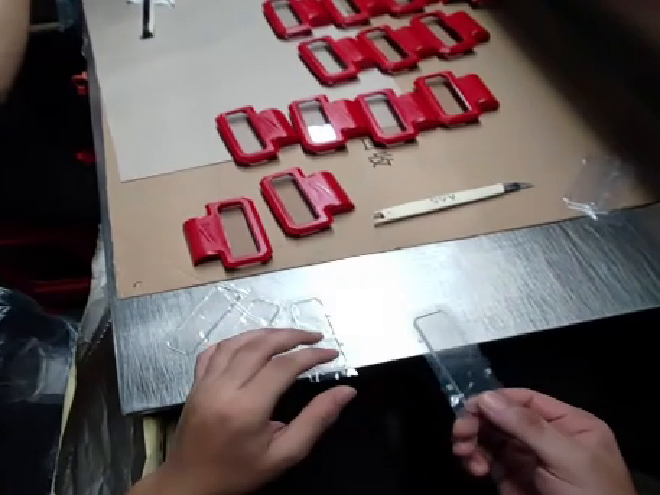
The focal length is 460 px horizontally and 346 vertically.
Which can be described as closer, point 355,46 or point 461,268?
point 461,268

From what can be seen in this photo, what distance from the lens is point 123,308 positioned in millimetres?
391

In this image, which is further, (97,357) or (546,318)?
(97,357)

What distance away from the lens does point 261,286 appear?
1.294 feet

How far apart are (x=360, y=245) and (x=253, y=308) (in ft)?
0.39

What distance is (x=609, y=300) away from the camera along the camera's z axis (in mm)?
366

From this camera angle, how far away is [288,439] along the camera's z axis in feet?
0.83

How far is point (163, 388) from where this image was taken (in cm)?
34.3

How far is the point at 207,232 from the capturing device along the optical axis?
412 mm

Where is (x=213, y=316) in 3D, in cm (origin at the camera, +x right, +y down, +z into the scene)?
(-9.9, 7.8, 37.7)

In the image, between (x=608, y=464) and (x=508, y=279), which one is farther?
(x=508, y=279)

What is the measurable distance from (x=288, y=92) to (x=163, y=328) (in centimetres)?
36.6

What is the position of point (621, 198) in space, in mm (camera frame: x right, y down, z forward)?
(260, -56, 420)

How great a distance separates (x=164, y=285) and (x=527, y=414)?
314 mm

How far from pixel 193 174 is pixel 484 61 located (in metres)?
0.36

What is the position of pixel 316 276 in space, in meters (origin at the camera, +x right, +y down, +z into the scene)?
(-0.012, 0.035, 0.397)

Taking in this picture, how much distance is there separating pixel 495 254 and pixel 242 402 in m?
0.27

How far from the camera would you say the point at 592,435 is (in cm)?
24.8

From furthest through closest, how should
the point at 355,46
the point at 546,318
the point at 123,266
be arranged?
the point at 355,46 → the point at 123,266 → the point at 546,318

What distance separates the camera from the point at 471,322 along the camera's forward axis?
360mm

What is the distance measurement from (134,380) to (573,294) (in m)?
0.37

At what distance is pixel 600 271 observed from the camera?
15.05 inches

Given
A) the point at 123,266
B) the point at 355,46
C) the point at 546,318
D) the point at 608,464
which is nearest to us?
the point at 608,464
